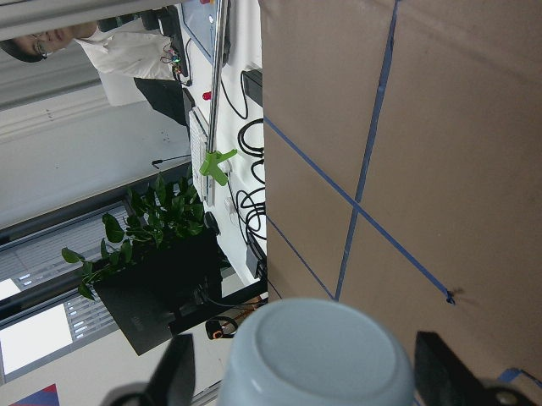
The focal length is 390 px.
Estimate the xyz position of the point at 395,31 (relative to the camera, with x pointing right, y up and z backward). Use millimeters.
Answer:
(108, 151, -347)

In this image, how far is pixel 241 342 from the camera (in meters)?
0.12

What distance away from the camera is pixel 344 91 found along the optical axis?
1.449 feet

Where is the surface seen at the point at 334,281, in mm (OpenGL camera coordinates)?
(103, -130, -654)

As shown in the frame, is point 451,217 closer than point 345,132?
Yes

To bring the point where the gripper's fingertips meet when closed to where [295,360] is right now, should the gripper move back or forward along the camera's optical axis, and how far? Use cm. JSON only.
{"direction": "back", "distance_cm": 4.4}

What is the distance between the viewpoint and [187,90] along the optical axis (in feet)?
4.05

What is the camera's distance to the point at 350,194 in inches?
20.12

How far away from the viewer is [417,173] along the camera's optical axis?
390 mm

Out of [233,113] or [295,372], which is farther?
[233,113]

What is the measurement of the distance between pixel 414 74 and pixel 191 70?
890 mm

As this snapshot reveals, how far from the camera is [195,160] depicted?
138.0cm

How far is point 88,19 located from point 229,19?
43.5 cm

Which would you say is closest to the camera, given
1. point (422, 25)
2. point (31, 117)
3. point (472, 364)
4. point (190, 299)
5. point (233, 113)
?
point (422, 25)

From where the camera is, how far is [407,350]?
0.54 m

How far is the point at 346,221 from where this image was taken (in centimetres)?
54.6

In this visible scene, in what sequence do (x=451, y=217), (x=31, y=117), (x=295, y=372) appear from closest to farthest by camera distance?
(x=295, y=372) < (x=451, y=217) < (x=31, y=117)

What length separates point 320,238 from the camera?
0.64 metres

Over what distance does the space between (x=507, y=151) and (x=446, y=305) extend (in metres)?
0.20

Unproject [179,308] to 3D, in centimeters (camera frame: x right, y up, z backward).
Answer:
(-27.4, -30.9, -115.3)

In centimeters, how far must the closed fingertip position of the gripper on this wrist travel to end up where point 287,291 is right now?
74.1

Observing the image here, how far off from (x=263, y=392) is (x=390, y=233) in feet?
1.27

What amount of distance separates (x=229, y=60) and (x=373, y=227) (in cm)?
55.1

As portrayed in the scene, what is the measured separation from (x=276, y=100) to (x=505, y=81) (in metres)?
0.35

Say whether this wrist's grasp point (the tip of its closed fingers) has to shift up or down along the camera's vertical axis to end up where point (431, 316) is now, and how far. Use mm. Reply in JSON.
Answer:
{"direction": "down", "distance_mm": 76}

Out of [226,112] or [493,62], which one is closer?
[493,62]

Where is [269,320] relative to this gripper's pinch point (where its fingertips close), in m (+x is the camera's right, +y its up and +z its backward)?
(-0.013, 0.019, 0.031)
